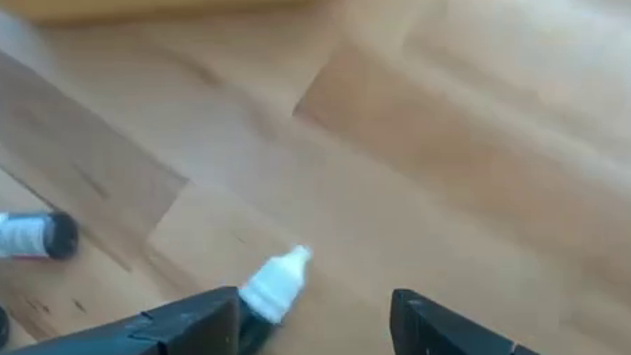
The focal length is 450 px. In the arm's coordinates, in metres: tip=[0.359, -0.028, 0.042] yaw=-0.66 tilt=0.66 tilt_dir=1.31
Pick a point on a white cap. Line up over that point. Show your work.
White cap: pixel (273, 287)
Going straight down, the gripper lands at: (350, 316)
Offset right in the picture ≈ -0.026 m
Offset up in the picture ≈ 0.010 m
Picture right, in the arm's axes = (cos(yaw), sin(yaw)) = (cos(-0.66), sin(-0.66)) = (0.790, -0.613)
Picture up, in the arm's axes = (-sin(yaw), cos(yaw)) = (0.613, 0.790)
Move = offset right × picture right + offset up × picture up = -0.026 × (0.790, -0.613) + 0.010 × (0.613, 0.790) = (-0.014, 0.024) m
Target = tip + move = (0.359, -0.028) + (-0.014, 0.024) = (0.345, -0.004) m
Length of the move = √((-0.014)² + 0.024²) = 0.028 m
Lined up before the move (within 0.02 m)? 0.028 ≥ 0.02, so no
